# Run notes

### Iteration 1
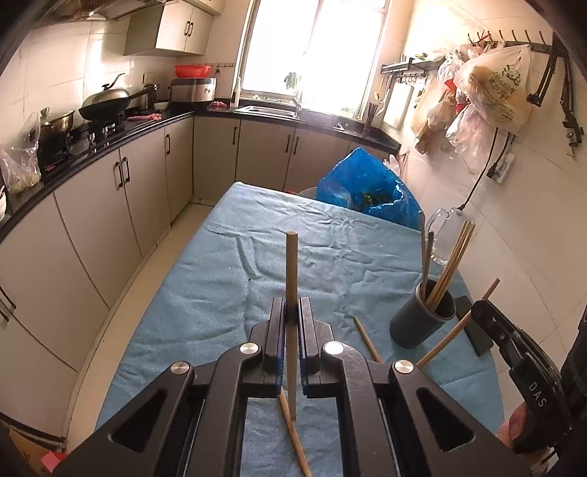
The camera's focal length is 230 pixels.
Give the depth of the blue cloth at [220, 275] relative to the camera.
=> Approximately 37 cm.
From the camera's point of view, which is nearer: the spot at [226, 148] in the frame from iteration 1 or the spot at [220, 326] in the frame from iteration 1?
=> The spot at [220, 326] in the frame from iteration 1.
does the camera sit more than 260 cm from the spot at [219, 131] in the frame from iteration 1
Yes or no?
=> No.

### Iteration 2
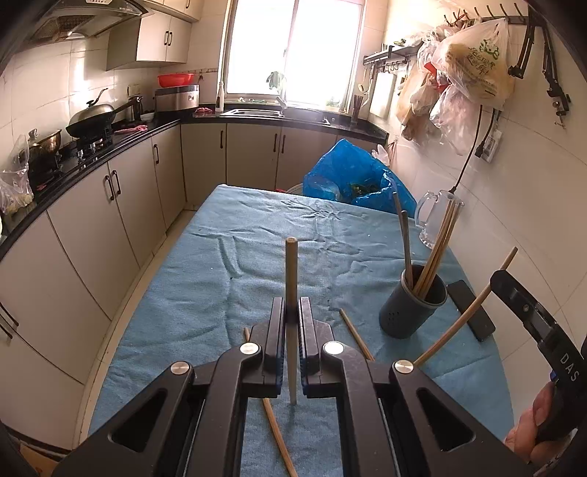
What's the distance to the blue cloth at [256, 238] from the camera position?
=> Approximately 47 cm.
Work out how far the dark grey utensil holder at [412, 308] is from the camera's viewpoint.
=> Approximately 28 cm.
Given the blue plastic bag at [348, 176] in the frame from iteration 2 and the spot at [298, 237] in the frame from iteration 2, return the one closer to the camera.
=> The spot at [298, 237] in the frame from iteration 2.
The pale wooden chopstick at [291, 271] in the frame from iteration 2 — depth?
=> Approximately 11 cm.
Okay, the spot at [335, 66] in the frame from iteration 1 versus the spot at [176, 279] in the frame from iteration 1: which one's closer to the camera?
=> The spot at [176, 279] in the frame from iteration 1.
